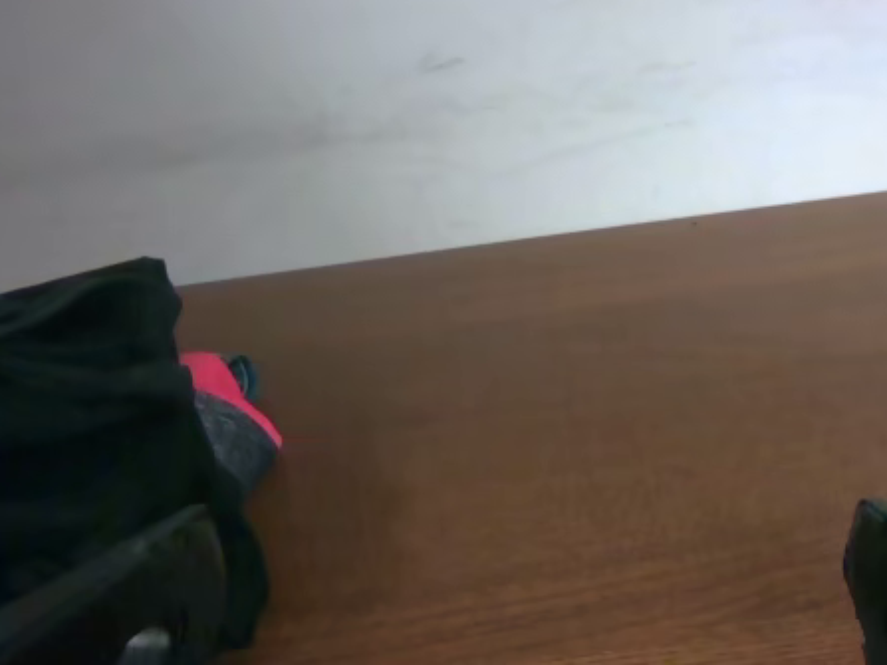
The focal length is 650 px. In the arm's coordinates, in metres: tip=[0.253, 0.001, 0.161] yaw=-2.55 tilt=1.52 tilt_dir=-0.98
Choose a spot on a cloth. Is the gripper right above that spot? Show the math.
Cloth: pixel (58, 449)
Going straight down, the gripper lands: below the picture
Gap right in the picture ≈ -0.182 m
Gap up in the picture ≈ 0.111 m
Picture right, in the arm's axes = (cos(yaw), sin(yaw)) = (cos(-2.55), sin(-2.55)) = (-0.830, -0.558)
Picture up, in the arm's axes = (-sin(yaw), cos(yaw)) = (0.558, -0.830)
Move = gap right × picture right + gap up × picture up = -0.182 × (-0.830, -0.558) + 0.111 × (0.558, -0.830) = (0.213, 0.009) m
Goal = tip + move = (0.253, 0.001) + (0.213, 0.009) = (0.466, 0.010) m
Length of the move = √(0.213² + 0.009²) = 0.213 m
Lined up (within 0.02 m)? 0.213 ≥ 0.02, so no
